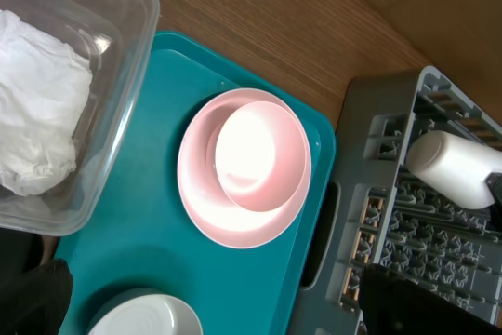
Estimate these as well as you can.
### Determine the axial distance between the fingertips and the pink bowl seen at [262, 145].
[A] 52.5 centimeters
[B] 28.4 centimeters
[B] 28.4 centimeters

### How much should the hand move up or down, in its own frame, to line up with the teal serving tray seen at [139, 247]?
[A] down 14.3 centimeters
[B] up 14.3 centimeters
[A] down 14.3 centimeters

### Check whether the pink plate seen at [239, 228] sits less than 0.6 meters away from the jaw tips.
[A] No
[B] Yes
[B] Yes

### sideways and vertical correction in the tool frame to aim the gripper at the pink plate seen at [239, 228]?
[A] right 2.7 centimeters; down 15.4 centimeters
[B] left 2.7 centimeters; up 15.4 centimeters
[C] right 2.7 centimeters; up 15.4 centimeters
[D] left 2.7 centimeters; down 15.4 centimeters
[A] right 2.7 centimeters; down 15.4 centimeters

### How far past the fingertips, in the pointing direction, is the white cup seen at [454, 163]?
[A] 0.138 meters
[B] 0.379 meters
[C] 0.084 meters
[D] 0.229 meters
[D] 0.229 meters

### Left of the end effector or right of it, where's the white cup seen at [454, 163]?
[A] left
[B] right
[B] right

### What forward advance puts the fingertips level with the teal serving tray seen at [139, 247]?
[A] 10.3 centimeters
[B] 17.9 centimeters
[B] 17.9 centimeters

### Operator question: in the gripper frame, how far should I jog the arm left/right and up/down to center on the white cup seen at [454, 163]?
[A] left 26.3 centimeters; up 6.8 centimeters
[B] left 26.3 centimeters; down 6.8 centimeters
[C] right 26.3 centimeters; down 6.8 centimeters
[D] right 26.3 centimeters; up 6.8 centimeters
[C] right 26.3 centimeters; down 6.8 centimeters

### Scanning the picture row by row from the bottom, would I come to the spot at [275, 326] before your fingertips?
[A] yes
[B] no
[A] yes

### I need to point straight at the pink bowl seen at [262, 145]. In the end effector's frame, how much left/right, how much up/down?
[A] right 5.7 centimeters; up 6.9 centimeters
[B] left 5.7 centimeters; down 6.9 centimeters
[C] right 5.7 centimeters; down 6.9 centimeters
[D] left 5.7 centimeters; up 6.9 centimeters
[C] right 5.7 centimeters; down 6.9 centimeters

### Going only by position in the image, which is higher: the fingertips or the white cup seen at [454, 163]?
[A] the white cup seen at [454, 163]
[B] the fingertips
[A] the white cup seen at [454, 163]

